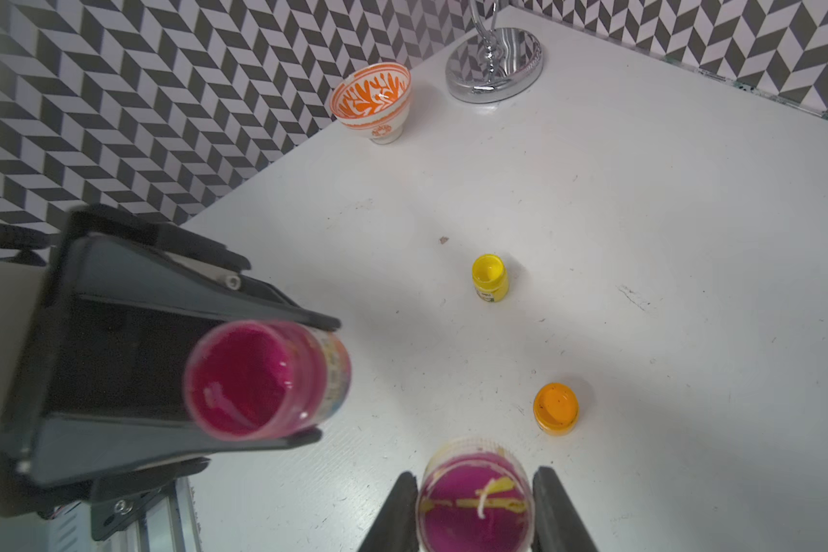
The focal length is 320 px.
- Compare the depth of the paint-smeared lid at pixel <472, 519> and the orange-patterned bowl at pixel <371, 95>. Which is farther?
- The orange-patterned bowl is the more distant one.
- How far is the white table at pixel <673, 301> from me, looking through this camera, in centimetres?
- About 29.3 centimetres from the camera.
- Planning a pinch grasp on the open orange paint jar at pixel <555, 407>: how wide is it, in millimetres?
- About 33 millimetres, judging by the image.
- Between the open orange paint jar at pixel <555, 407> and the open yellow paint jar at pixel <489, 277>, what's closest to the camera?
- The open orange paint jar.
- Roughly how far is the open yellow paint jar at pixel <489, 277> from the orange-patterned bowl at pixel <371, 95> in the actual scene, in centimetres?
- 33.8 centimetres or so.
